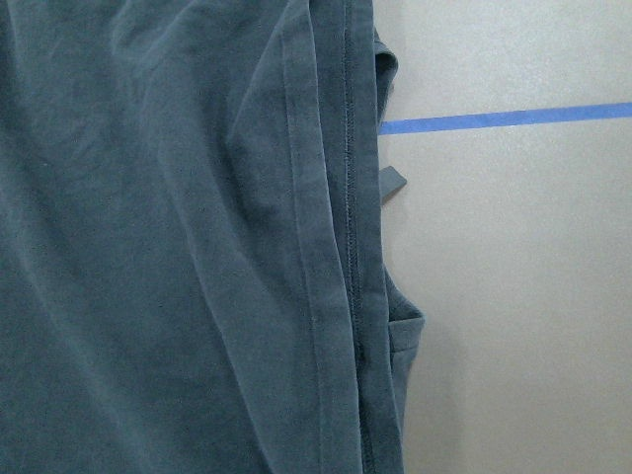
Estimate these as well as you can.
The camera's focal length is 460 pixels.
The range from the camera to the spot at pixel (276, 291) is 27.0 cm.
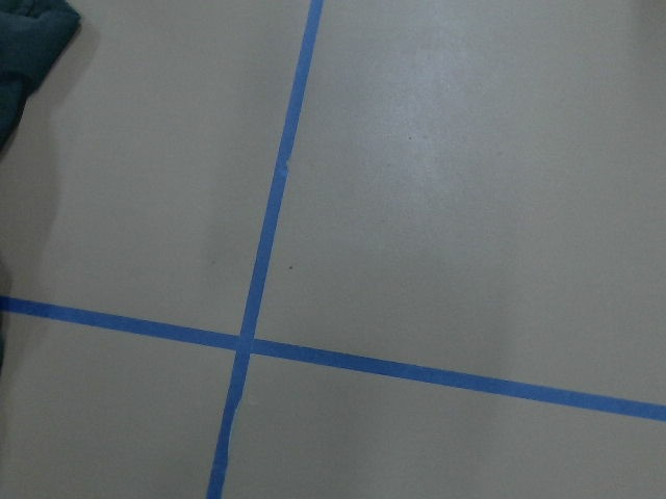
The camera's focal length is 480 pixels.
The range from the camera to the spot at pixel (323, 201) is 34.8 cm.
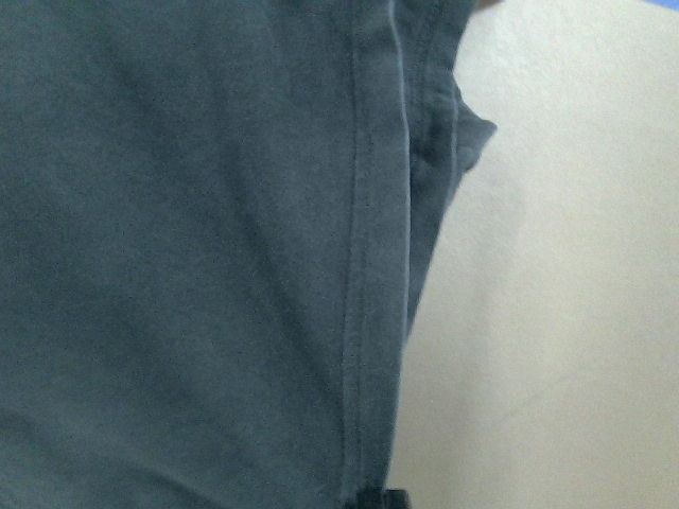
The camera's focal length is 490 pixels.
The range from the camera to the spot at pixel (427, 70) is 23.2 cm.
